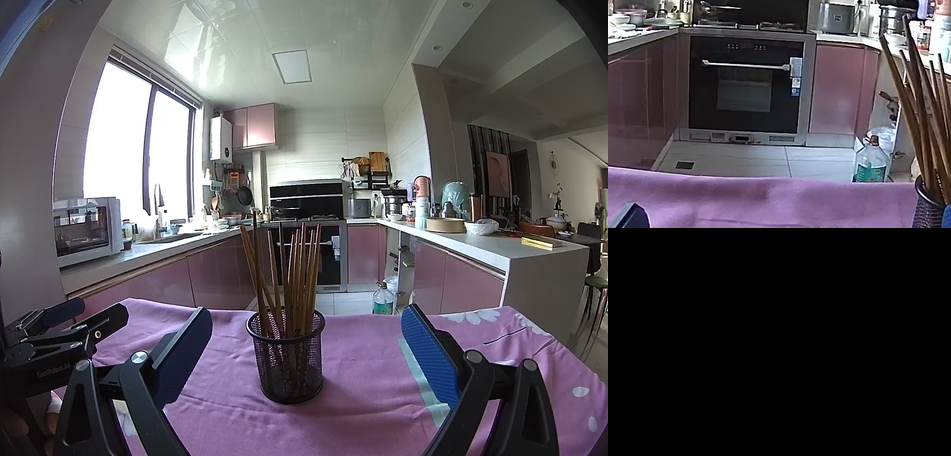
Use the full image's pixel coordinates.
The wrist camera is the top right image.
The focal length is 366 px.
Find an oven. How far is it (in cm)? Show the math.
Position in the image: (747, 86)
Edge pixels: (686, 82), (811, 90)
Size in pixels = √((811 − 686)² + (90 − 82)²) = 125 px
Actual size ≈ 82.9 cm
Distance = focal length × actual size / size in pixels = 366 × 82.9 / 125 = 242.7 cm
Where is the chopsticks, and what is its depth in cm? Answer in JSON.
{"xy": [942, 121], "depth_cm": 29.3}
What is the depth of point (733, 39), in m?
2.308
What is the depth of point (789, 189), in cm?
41.3
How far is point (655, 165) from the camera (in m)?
1.909
